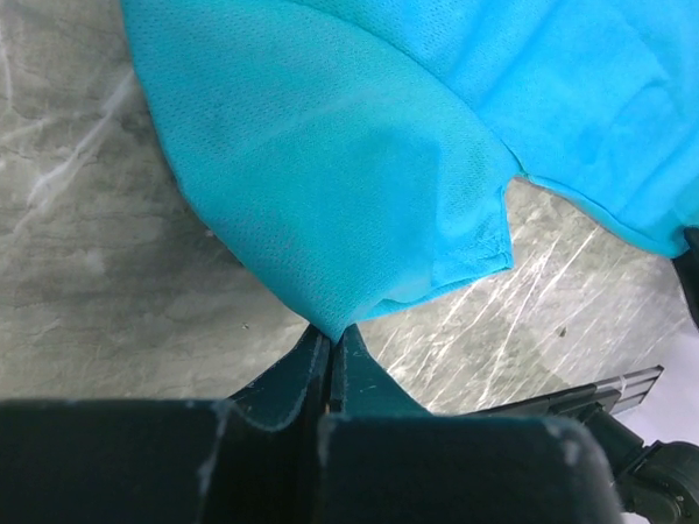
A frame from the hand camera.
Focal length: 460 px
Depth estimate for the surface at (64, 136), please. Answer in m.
0.114m.
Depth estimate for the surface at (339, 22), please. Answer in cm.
13.2cm.
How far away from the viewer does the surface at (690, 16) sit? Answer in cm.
24.6cm.
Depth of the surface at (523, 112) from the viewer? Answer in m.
0.199m.
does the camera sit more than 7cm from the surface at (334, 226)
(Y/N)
Y.
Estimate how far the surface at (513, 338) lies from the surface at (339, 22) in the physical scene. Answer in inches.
10.2in.
